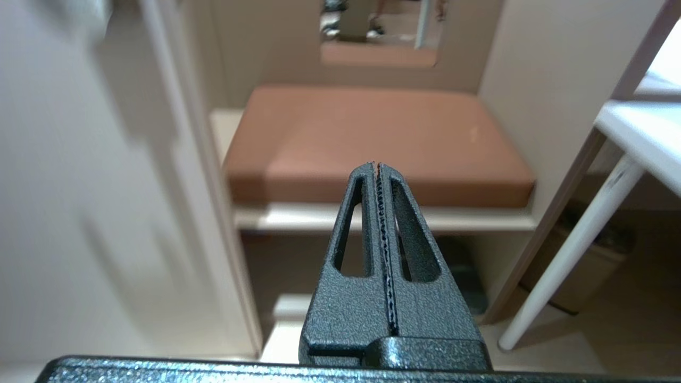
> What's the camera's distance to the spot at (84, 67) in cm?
That's 42.8 cm.
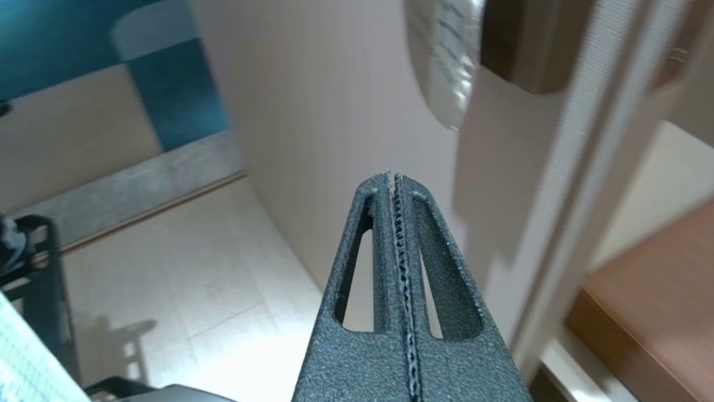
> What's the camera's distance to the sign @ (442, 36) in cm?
That's 21.0 cm.
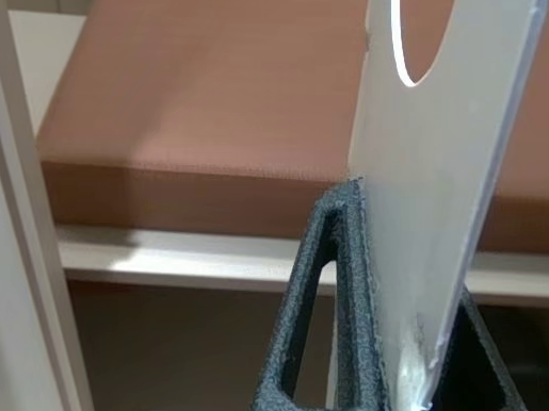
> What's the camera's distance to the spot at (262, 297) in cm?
That's 113.5 cm.
